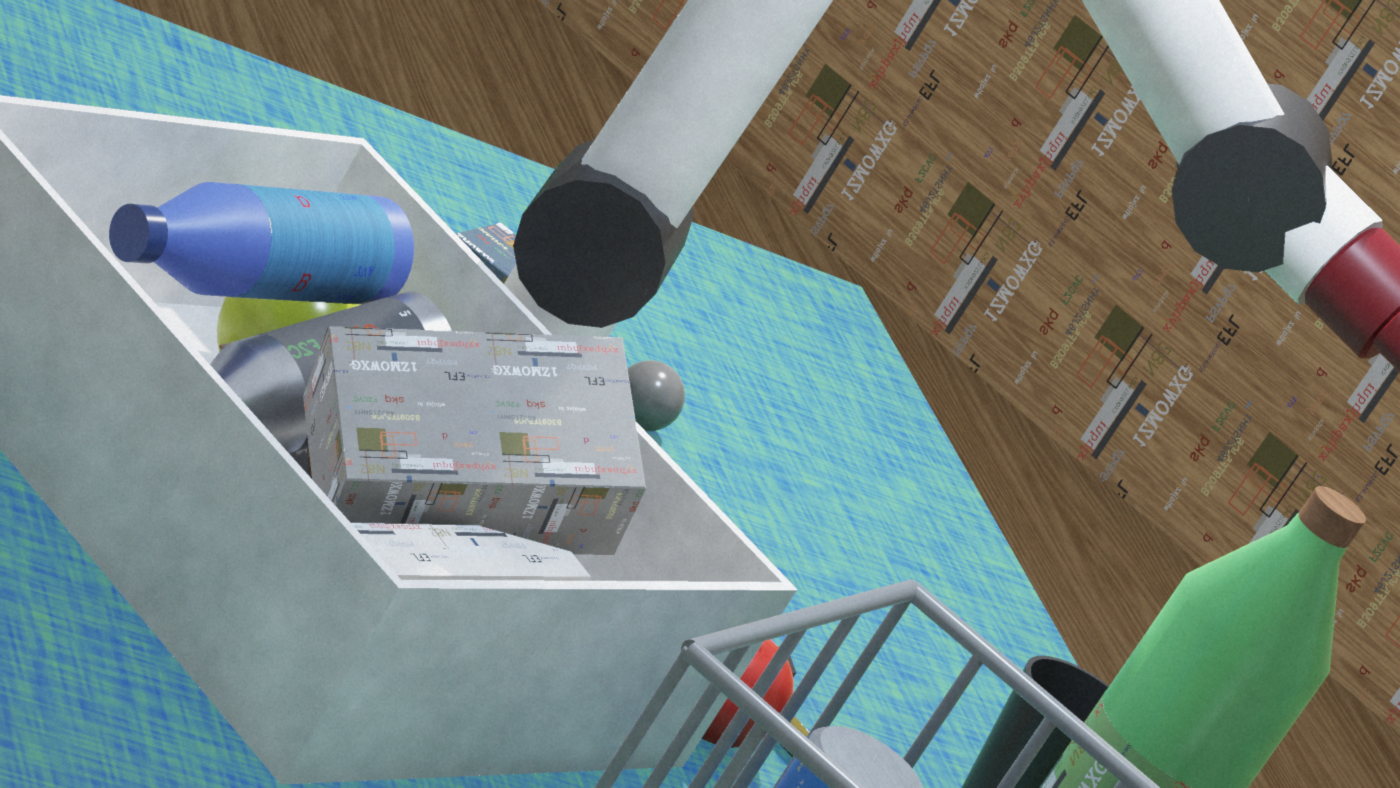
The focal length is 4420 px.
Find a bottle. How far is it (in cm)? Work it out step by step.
Location: (1226, 660)
Endpoints: (1176, 589), (1318, 687)
Span in pixels = √((1318 − 1176)² + (687 − 589)²) = 173 px
Real span ≈ 8.7 cm
Depth = focal length × real span / span in pixels = 4420 × 8.7 / 173 = 222.3 cm
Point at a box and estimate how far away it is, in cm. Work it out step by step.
Location: (477, 432)
Endpoints: (307, 434), (639, 447)
Span in pixels = √((639 − 307)² + (447 − 434)²) = 332 px
Real span ≈ 16.8 cm
Depth = focal length × real span / span in pixels = 4420 × 16.8 / 332 = 223.7 cm
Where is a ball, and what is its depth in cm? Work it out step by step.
Location: (655, 394)
Endpoints: (652, 360), (663, 428)
Span in pixels = √((663 − 652)² + (428 − 360)²) = 69 px
Real span ≈ 4.1 cm
Depth = focal length × real span / span in pixels = 4420 × 4.1 / 69 = 262.6 cm
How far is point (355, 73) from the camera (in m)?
5.584
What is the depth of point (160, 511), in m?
2.151
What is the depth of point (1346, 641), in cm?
558.8
